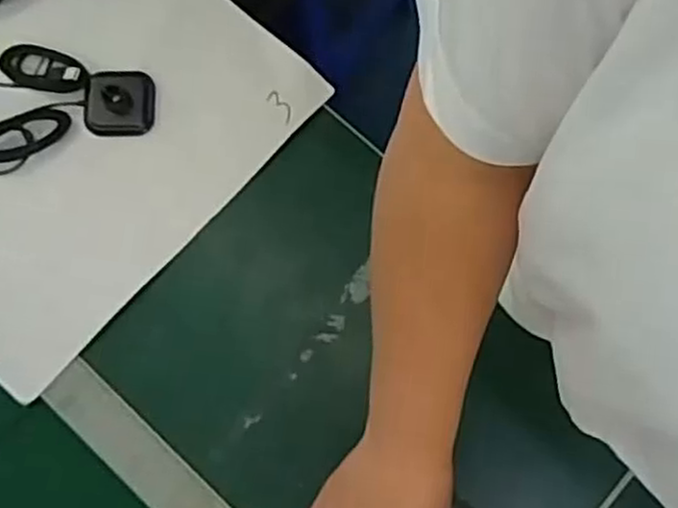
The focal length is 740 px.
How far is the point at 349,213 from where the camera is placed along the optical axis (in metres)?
0.661

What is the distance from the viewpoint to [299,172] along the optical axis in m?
0.663

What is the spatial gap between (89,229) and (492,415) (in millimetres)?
377

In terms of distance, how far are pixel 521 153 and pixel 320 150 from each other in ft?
1.201

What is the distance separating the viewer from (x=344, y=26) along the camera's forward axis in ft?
4.454

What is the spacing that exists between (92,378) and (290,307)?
0.168 metres

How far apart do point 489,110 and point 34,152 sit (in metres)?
0.499

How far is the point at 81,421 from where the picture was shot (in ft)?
2.046

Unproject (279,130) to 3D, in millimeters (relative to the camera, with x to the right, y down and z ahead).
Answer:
(-50, -111, 663)

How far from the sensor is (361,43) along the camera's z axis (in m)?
1.379

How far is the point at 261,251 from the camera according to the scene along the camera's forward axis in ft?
2.155

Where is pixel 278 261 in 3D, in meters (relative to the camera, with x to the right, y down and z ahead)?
(-0.050, 0.006, 0.656)

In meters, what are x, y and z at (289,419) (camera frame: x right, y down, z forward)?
(-0.038, 0.134, 0.616)

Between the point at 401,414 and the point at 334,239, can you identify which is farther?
the point at 334,239

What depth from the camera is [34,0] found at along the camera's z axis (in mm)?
703

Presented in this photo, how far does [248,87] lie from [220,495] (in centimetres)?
34.7

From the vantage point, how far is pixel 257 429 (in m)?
0.614

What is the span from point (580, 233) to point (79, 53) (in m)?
0.567

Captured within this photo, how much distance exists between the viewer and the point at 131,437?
2.016ft
